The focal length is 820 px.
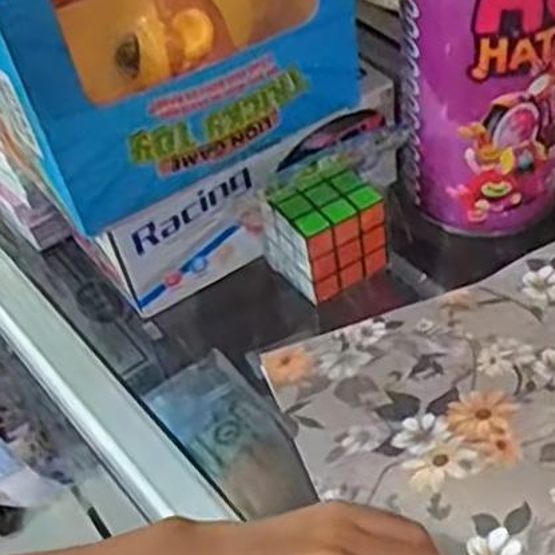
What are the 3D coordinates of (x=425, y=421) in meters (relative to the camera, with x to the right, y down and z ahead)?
(0.073, 0.071, 0.395)

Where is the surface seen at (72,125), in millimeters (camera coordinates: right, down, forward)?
(-87, -66, 391)

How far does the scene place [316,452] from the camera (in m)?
0.40

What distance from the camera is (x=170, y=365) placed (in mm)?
648

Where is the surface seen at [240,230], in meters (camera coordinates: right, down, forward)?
(-0.019, -0.026, 0.488)

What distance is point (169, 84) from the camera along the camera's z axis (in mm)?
399

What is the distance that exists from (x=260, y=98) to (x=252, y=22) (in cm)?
6.3

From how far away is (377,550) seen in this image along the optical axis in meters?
0.30

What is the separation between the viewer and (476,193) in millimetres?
485

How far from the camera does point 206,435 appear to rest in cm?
60.1

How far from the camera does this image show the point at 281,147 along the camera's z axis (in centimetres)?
47.2

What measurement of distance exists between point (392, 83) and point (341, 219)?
0.355ft

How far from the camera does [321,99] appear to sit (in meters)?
0.47

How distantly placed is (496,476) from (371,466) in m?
0.06

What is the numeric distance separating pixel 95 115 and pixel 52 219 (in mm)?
151

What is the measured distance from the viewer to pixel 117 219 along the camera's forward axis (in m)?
0.43
